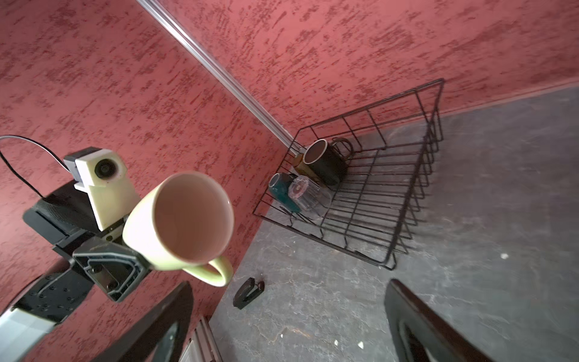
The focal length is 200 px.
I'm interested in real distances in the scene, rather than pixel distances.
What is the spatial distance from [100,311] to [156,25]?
0.849m

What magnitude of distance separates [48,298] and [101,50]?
25.63 inches

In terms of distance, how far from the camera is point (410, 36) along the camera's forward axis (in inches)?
15.49

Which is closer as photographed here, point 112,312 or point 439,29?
point 439,29

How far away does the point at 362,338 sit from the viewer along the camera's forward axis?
34.1 cm

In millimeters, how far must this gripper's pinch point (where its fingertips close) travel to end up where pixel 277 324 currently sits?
475

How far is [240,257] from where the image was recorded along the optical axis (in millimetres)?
826

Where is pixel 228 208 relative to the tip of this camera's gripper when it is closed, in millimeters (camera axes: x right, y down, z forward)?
(-61, -20, 120)

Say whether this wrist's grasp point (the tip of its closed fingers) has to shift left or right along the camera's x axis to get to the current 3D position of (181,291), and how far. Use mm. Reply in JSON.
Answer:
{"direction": "left", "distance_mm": 46}

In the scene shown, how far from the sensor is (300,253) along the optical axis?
0.559m

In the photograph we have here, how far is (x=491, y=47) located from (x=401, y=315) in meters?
0.486

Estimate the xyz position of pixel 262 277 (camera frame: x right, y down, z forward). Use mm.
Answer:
(-72, 285, 618)

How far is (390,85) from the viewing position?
497 millimetres

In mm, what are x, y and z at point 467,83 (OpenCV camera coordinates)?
(371, -179, 413)

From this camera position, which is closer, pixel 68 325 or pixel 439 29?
pixel 439 29

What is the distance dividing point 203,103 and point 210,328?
0.727 m

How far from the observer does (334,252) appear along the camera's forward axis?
478mm

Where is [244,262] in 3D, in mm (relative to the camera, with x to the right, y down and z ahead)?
(-153, 289, 741)

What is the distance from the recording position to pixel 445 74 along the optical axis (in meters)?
0.419

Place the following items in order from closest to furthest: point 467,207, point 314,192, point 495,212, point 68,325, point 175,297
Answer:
point 175,297 < point 495,212 < point 467,207 < point 314,192 < point 68,325

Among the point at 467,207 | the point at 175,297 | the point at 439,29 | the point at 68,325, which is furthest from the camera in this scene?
the point at 68,325

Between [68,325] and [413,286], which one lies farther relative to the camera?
[68,325]

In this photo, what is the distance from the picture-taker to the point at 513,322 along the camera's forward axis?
239mm

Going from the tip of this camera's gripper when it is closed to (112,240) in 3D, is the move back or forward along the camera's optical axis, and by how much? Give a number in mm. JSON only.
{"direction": "forward", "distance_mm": 127}

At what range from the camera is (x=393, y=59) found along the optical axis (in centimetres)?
44.5

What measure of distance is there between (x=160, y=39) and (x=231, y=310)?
2.823ft

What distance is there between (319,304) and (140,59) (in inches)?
33.10
